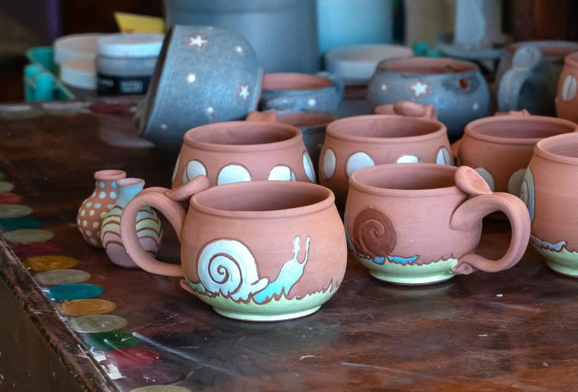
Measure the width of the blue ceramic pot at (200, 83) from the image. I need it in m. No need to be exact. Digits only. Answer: 0.10
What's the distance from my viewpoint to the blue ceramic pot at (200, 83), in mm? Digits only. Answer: 932
